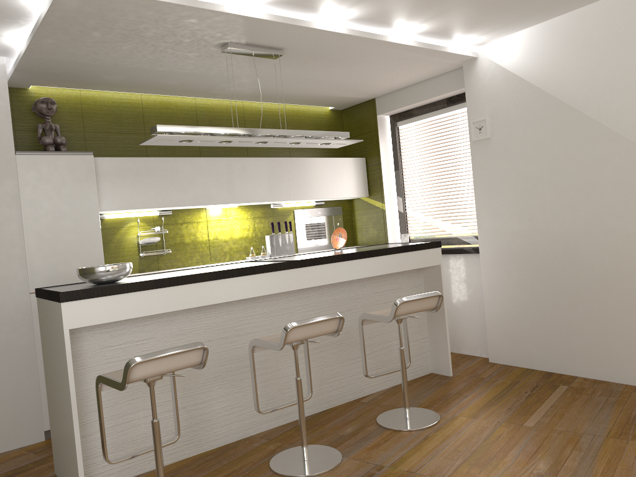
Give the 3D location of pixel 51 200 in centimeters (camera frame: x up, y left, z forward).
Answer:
(28, 196, 405)

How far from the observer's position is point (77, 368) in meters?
3.04

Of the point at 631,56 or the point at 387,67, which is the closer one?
the point at 631,56

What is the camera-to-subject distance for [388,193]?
599 centimetres

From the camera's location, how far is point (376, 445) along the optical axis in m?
3.32

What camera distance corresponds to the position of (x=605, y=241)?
158 inches

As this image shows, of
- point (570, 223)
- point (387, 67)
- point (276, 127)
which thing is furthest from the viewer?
point (276, 127)

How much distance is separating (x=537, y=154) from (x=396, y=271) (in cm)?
147

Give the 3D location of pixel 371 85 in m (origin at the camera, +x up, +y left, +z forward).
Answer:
(1.49, -0.52, 5.35)

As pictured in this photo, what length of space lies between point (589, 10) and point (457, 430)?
10.1ft

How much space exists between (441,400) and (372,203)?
2.62 meters

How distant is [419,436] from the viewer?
3.39 meters

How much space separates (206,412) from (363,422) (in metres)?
1.05

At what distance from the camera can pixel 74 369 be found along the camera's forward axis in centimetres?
303

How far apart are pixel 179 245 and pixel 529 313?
3.14 m

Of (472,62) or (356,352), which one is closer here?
(356,352)

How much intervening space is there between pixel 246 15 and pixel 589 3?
2.46 metres

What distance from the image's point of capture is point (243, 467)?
3176 mm

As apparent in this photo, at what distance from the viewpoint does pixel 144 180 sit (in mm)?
4607

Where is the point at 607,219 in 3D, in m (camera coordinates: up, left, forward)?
(0.14, -2.09, 3.99)

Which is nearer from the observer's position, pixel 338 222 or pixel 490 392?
pixel 490 392

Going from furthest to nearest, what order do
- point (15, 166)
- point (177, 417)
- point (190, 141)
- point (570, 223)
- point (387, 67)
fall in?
1. point (387, 67)
2. point (570, 223)
3. point (15, 166)
4. point (190, 141)
5. point (177, 417)

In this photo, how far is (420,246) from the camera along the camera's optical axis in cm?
443
